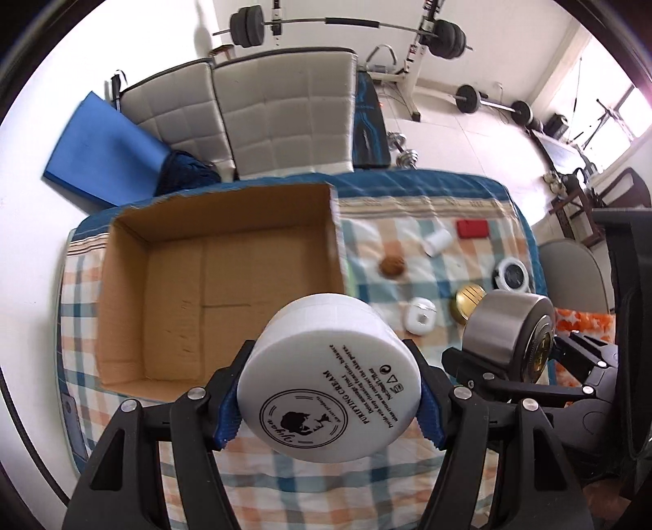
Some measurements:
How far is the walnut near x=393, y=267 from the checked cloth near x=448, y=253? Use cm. 11.5cm
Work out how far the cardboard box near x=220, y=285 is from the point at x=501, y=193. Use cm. 55.7cm
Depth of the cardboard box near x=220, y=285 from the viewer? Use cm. 36.1cm
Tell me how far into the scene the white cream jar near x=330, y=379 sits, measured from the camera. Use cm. 8.1cm
